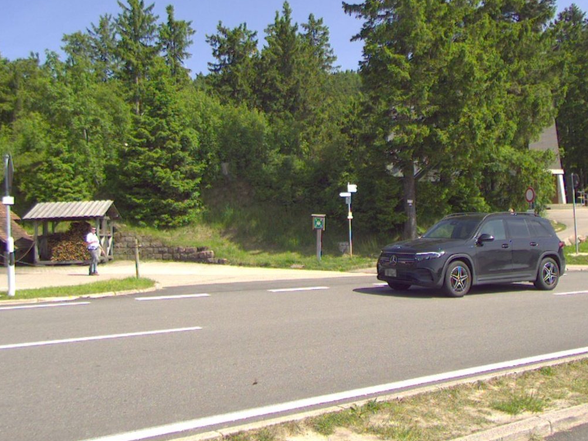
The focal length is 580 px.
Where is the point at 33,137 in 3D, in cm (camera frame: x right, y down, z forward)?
(-1743, -532, 3791)

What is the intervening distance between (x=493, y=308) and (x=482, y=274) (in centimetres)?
259

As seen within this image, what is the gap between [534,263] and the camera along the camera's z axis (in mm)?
12789

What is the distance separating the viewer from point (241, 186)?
31.0m

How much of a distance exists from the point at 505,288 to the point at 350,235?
14965 mm

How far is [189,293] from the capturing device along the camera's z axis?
35.7 ft

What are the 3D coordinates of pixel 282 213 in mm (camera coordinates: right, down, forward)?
(-585, -359, 29309)

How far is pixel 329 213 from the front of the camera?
1141 inches

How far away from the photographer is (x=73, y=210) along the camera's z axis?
25753 mm

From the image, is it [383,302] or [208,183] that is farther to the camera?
[208,183]

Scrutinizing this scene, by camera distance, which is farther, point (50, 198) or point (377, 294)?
point (50, 198)

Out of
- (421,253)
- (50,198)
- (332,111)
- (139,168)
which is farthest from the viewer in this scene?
(332,111)

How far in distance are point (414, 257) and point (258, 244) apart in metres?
15.7

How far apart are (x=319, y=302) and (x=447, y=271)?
10.7 feet

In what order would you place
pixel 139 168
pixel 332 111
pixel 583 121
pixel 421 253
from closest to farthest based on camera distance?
pixel 421 253, pixel 139 168, pixel 583 121, pixel 332 111

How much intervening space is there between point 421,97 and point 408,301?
617 inches

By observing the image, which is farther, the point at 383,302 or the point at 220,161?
the point at 220,161

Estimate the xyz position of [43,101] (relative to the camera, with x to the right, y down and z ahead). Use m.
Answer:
(-14.12, -6.41, 31.92)

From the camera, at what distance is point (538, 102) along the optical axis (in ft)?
101

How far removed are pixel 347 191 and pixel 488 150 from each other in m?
6.85

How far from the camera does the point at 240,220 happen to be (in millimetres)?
28888

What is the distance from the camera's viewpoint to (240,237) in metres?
28.1

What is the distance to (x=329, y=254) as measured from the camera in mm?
24925
